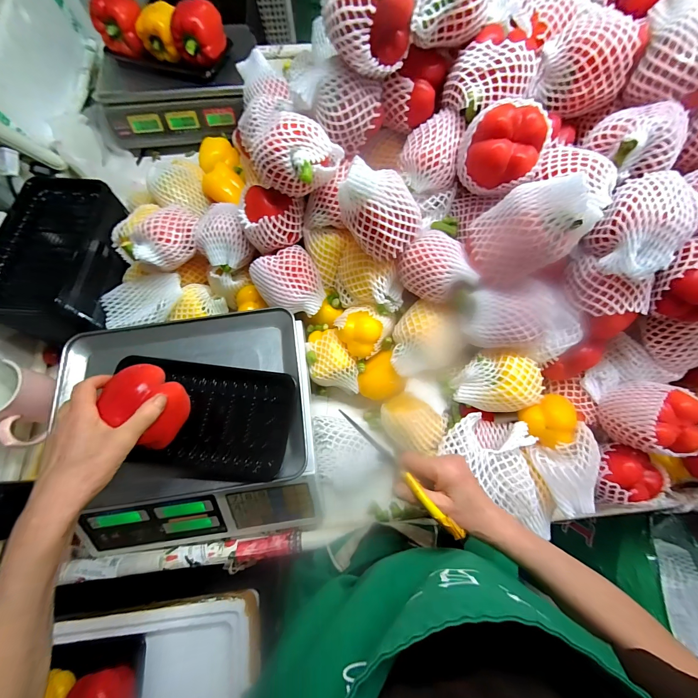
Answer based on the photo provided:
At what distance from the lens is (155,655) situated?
47.6 cm

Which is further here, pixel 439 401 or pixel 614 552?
pixel 614 552

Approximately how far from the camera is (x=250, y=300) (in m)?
0.510

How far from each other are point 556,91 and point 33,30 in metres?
0.975

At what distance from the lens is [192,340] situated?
46.0 centimetres

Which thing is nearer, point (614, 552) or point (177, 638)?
point (177, 638)

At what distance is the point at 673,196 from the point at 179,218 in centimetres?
62.4

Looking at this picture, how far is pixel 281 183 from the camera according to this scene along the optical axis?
1.343 ft

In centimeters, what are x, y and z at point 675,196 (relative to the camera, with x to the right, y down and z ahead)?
(34.5, -16.1, 32.7)

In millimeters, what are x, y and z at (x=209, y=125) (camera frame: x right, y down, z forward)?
(-316, -507, 699)

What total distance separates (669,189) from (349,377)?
0.434 meters

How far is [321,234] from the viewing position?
0.479 metres

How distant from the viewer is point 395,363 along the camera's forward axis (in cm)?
45.4

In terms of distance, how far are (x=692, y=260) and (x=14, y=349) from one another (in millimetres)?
965

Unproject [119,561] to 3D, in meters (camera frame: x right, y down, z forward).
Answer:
(-0.320, 0.297, 0.430)

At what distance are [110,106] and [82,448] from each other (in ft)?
2.469

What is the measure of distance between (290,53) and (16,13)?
1.874 ft

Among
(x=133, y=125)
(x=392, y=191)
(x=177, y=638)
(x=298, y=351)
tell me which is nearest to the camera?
(x=392, y=191)

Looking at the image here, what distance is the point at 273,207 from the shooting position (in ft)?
1.450

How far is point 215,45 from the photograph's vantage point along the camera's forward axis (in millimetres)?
635

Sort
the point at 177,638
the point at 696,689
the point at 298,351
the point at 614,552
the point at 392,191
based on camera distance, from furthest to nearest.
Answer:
1. the point at 614,552
2. the point at 177,638
3. the point at 298,351
4. the point at 392,191
5. the point at 696,689

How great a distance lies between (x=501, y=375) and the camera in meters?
0.409
